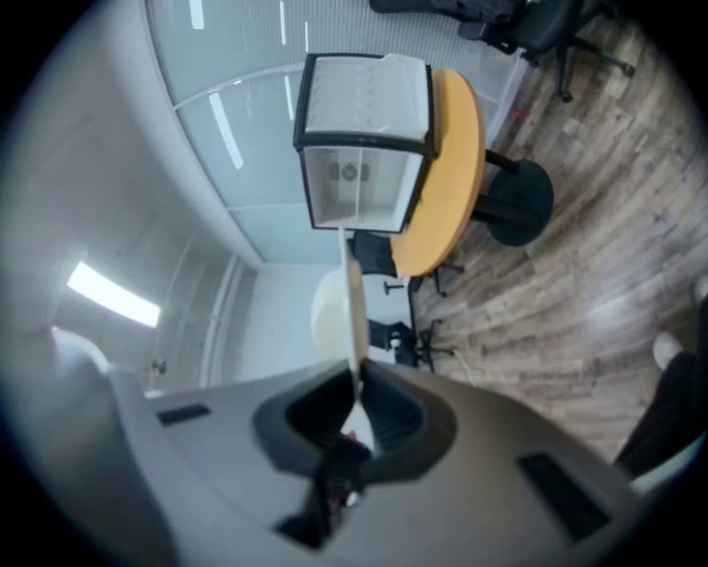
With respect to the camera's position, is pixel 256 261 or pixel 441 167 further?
pixel 256 261

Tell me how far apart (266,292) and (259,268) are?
0.499m

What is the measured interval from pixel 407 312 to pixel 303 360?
1.550m

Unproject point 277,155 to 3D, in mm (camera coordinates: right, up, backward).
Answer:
(-588, 929, -1001)

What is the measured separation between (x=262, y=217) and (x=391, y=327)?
5.859 feet

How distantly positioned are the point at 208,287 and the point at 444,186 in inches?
122.01

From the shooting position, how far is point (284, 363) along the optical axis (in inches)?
74.95

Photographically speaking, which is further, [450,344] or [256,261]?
[256,261]

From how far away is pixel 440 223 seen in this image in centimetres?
47.0

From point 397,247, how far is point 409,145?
56.8 centimetres

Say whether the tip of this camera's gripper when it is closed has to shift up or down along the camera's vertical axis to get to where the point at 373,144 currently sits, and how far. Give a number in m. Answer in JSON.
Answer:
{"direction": "up", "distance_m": 0.460}

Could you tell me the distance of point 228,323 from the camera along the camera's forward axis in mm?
1902

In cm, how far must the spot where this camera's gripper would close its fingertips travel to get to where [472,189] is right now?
44.6

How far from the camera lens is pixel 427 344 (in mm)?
1655

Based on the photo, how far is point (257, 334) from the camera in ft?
6.683

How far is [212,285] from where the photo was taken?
2.215m

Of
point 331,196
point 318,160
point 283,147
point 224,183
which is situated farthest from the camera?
point 224,183

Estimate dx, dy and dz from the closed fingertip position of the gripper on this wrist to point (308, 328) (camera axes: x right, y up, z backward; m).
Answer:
(-0.622, -0.579, -1.984)

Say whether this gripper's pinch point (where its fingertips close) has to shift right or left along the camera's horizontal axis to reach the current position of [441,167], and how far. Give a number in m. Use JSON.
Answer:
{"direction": "right", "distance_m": 0.279}

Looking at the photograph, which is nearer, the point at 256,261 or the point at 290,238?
the point at 290,238

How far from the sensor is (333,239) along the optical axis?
1891 mm

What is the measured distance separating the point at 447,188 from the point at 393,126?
0.803 feet

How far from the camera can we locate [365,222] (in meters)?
0.773

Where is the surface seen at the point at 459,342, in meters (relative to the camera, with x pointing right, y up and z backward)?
(0.905, -0.547, -1.268)

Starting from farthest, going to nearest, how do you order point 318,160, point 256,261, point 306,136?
1. point 256,261
2. point 318,160
3. point 306,136

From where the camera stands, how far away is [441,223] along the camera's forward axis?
463 millimetres

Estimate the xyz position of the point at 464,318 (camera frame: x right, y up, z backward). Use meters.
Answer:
(0.913, -0.323, -1.245)
